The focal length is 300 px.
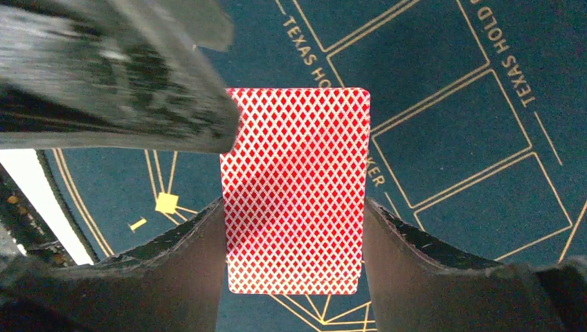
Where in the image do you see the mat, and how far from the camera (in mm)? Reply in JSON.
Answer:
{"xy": [450, 125], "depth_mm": 202}

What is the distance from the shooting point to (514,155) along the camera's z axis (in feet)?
0.657

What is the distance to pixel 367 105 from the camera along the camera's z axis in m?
0.123

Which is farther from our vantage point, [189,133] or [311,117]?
[311,117]

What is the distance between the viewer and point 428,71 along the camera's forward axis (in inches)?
7.79

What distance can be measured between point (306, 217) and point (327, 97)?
2.06 inches

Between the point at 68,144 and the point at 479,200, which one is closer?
the point at 68,144

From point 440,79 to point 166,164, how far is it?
0.682 ft

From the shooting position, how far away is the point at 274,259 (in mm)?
75

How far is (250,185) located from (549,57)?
0.206 meters

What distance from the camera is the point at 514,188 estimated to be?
0.203m

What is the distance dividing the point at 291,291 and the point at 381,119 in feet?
0.422

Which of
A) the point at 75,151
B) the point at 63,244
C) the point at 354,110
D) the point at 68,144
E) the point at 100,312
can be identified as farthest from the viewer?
the point at 63,244

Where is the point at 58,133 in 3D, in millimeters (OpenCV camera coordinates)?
(-49, -7, 61)

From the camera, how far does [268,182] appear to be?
129 mm

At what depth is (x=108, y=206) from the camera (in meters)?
0.243

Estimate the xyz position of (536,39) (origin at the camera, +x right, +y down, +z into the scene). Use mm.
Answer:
(153, -81, 187)

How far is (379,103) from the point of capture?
0.672 ft
